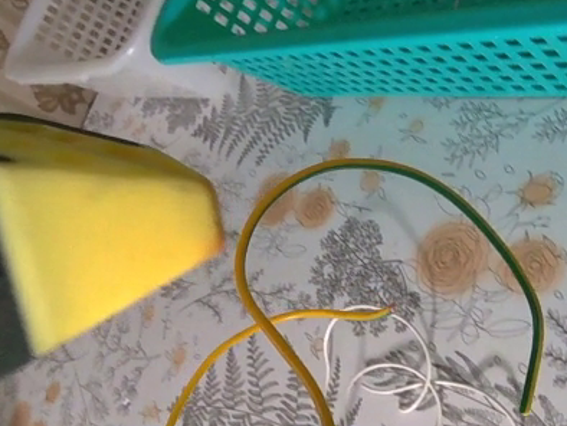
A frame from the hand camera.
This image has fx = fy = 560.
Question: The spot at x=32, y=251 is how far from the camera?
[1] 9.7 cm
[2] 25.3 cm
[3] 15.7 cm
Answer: 1

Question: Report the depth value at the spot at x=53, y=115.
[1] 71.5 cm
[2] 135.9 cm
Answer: 1

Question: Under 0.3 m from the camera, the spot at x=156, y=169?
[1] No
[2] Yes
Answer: 2

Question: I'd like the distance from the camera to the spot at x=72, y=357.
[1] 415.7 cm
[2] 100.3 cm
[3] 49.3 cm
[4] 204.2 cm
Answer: 3

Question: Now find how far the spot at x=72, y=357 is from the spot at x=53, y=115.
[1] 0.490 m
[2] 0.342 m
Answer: 2

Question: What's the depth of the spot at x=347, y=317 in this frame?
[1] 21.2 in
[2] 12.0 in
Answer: 2

